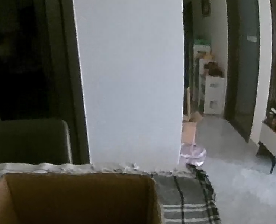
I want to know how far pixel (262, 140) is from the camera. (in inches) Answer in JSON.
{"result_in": 84.7}
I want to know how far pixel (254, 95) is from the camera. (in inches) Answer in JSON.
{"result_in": 101.5}
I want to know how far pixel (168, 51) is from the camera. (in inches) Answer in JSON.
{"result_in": 50.7}
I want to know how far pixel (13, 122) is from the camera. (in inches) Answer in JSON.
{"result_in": 27.6}
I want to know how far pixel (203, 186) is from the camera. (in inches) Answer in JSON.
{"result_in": 20.5}
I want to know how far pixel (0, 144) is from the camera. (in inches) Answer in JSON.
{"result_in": 26.4}
